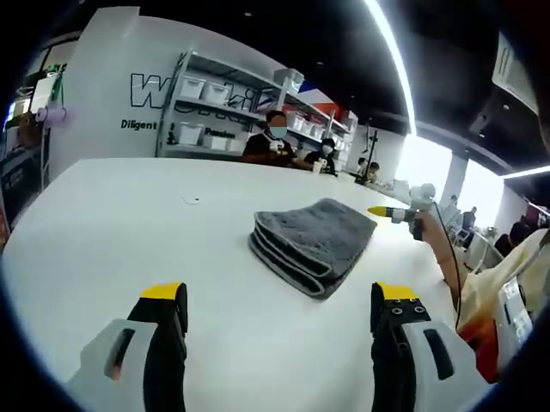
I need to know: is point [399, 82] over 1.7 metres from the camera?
yep
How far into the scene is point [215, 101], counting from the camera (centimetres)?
About 178.9 centimetres.
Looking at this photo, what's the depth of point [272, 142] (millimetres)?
Roughly 1741 millimetres from the viewpoint.
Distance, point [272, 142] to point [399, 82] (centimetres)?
I get 313.4 centimetres.
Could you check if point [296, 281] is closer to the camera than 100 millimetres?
nope
